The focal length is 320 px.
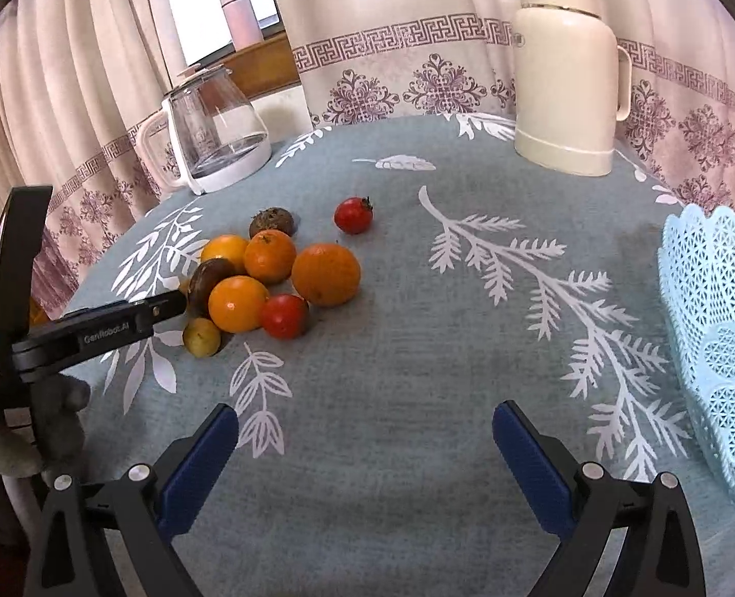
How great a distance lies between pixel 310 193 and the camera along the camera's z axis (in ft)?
1.034

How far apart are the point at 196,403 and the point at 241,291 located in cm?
7.4

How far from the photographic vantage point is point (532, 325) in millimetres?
150

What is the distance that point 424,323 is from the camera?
0.167m

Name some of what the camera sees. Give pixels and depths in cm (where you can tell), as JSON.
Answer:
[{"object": "small red tomatoes", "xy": [353, 215], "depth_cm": 23.4}, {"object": "round oranges", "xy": [325, 274], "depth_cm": 17.4}, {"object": "pale blue perforated plastic basket", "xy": [716, 336]}]

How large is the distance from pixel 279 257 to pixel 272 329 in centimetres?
5.9

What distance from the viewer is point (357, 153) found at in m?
0.371

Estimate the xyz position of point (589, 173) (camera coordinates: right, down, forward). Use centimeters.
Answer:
(23.5, -13.6, 25.5)

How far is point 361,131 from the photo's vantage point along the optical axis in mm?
438

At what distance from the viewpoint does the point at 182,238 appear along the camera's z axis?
1.057 feet

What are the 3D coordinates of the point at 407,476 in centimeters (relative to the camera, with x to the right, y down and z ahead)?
(1.6, 7.2, 11.3)

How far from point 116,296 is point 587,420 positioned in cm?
42.3

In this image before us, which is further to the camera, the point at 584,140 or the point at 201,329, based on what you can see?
the point at 584,140

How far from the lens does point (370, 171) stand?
0.320m

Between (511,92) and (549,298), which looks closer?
(549,298)

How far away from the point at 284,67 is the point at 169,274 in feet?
1.592

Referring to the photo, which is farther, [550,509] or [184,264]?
[184,264]

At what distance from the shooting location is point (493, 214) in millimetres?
224
